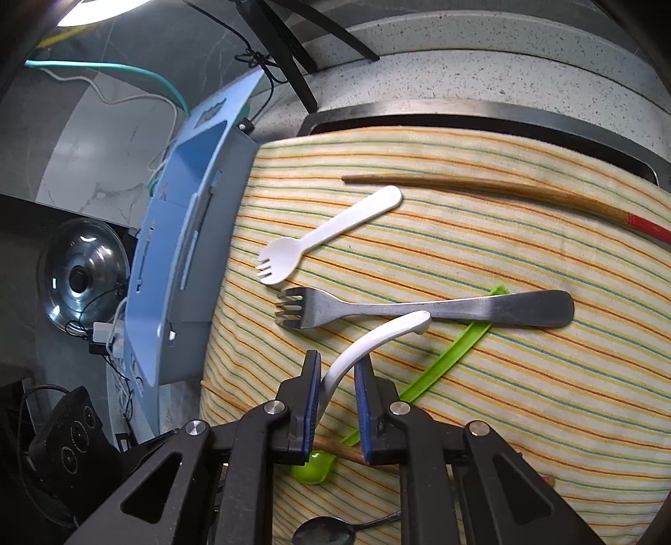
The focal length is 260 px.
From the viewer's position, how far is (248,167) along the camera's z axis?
0.206 metres

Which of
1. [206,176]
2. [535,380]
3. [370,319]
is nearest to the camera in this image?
[535,380]

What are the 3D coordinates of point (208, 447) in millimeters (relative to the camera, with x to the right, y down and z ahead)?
(-39, 47, 61)

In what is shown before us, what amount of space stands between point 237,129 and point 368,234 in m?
0.154

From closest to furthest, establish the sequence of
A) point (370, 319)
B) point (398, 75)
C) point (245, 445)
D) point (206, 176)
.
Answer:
point (245, 445) → point (370, 319) → point (206, 176) → point (398, 75)

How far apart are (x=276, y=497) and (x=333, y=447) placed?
0.087m

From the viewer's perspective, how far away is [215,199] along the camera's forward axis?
0.620ft

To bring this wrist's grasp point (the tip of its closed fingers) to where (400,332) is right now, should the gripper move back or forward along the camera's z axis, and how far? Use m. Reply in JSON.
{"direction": "back", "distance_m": 0.027}

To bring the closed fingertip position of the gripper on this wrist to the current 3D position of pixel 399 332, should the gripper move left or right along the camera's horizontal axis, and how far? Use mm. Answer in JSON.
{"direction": "right", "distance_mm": 24}

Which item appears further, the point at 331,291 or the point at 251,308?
the point at 251,308

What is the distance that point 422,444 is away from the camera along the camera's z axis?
0.201ft

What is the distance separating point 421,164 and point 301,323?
0.376ft

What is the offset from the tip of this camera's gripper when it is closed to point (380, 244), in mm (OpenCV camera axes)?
(22, -62, 11)

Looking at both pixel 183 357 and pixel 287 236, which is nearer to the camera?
pixel 287 236

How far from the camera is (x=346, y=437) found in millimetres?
132

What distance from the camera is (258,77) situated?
16.8cm

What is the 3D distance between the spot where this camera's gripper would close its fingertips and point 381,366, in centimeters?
2.2

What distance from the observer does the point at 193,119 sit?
0.806 feet

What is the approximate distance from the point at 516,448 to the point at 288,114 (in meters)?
0.380

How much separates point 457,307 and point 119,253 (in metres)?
0.729

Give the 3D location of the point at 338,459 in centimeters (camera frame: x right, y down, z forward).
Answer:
(0.1, 10.2, 13.4)

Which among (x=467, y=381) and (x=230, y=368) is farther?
(x=230, y=368)

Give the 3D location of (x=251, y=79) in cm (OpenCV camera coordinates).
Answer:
(-8.3, -20.3, 17.6)

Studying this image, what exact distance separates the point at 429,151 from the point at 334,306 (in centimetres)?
10.4

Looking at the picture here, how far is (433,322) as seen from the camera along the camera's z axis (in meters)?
0.119

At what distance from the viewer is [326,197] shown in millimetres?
165

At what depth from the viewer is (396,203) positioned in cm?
13.6
